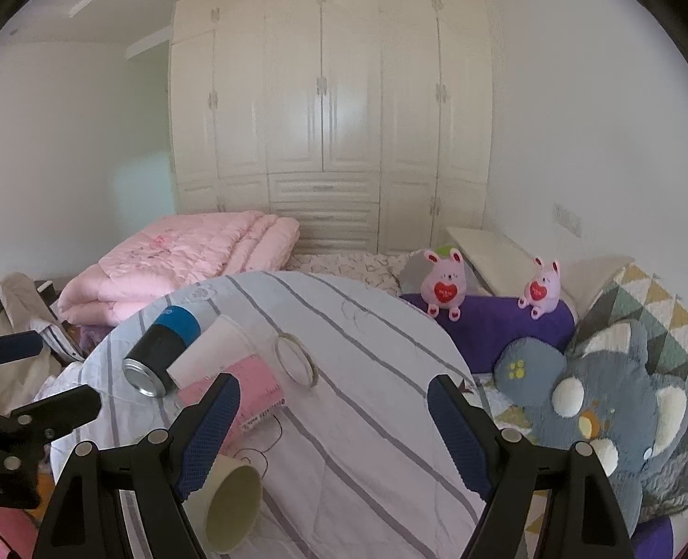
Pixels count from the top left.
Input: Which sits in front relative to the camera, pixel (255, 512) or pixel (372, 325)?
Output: pixel (255, 512)
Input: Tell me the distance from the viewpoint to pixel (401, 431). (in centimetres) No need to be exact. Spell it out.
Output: twenty-five centimetres
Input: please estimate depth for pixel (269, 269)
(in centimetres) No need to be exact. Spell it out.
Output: one hundred fourteen centimetres
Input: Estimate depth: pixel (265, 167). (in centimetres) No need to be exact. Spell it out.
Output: one hundred eighty-nine centimetres
